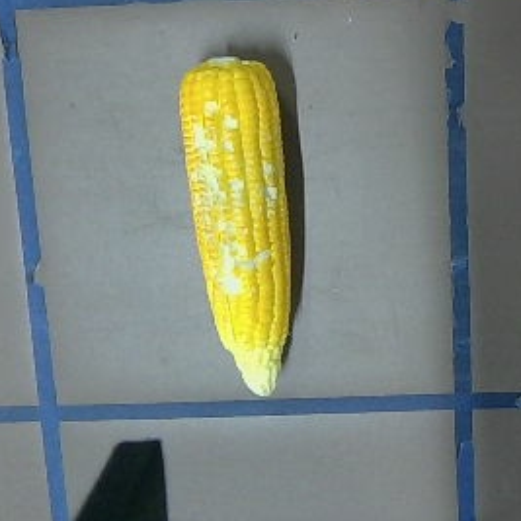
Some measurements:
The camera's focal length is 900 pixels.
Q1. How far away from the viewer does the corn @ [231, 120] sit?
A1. roughly 44.3 centimetres

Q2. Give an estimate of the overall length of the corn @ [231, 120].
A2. roughly 19.1 centimetres

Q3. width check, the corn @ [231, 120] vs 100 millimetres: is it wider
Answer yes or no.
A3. no

